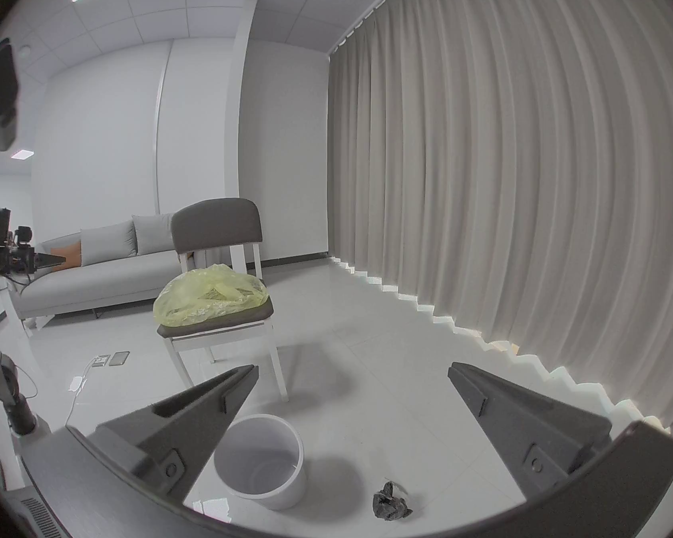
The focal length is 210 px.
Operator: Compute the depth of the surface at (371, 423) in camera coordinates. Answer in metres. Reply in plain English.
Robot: From the viewpoint of this photo, the surface at (371, 423) is 0.65 metres away.
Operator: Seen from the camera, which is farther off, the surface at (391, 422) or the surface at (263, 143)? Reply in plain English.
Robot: Ranking the surface at (391, 422) and the surface at (263, 143) by depth, the farther comes out as the surface at (263, 143).
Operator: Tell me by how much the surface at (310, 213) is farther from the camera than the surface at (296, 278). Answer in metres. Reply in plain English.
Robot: The depth gap between the surface at (296, 278) and the farther surface at (310, 213) is 0.42 metres.
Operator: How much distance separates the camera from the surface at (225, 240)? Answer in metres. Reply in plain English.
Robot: As far as I can tell, the surface at (225, 240) is 0.83 metres from the camera.
